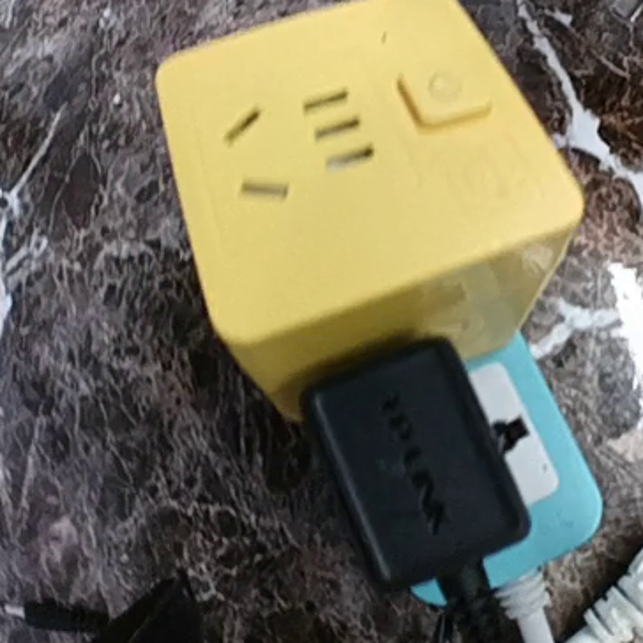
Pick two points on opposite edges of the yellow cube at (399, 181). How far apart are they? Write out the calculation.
Actual size ≈ 5.8 cm
Opposite edges: (195, 249), (544, 133)
Size in pixels = √((544 - 195)² + (249 - 133)²) = 368 px
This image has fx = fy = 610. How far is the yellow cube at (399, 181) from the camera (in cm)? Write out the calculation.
Depth = focal length · actual size / size in pixels = 610 · 5.8 / 368 = 9.6 cm
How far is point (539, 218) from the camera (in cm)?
8.9
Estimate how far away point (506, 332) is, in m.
0.123
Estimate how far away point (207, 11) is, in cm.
23.2
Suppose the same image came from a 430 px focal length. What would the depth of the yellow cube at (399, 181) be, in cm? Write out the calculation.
Depth = focal length · actual size / size in pixels = 430 · 5.8 / 368 = 6.8 cm
